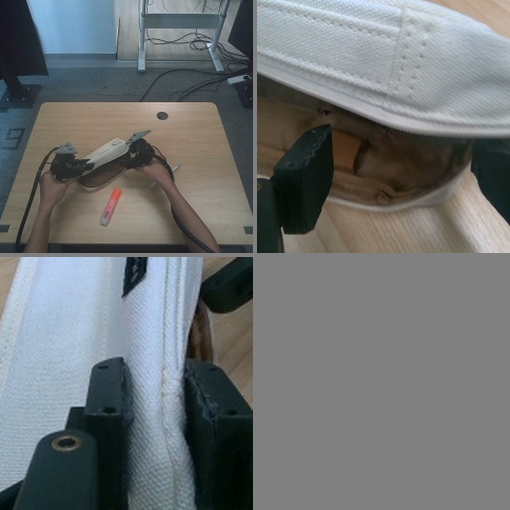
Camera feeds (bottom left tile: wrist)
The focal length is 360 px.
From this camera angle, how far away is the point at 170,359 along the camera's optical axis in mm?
111

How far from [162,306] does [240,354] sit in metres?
0.120

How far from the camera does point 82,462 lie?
0.070 metres

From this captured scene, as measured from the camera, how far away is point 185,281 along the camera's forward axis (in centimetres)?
13.5

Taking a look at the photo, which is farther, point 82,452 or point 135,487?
point 135,487

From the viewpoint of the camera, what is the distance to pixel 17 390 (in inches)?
7.07

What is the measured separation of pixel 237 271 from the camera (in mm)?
171

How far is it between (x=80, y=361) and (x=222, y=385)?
0.105 metres

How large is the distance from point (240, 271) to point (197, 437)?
0.108 meters

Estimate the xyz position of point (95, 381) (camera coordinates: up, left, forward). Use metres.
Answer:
(0.001, 0.008, 0.099)

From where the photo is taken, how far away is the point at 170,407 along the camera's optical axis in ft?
0.331

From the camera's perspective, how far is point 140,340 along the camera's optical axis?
0.120 m

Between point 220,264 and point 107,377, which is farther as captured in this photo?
point 220,264

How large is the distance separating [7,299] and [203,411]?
17.2 cm

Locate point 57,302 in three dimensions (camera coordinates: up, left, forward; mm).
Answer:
(46, 39, 208)

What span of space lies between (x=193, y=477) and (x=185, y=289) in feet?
0.233

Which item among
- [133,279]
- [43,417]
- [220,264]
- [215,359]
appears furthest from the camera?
[220,264]

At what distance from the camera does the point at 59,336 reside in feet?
0.643

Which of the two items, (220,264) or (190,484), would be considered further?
(220,264)

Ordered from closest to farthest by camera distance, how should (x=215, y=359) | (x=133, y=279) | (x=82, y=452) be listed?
(x=82, y=452) < (x=133, y=279) < (x=215, y=359)

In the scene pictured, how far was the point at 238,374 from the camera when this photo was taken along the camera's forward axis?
221 mm

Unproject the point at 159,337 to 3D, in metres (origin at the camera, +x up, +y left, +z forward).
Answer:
(0.015, -0.011, 0.117)
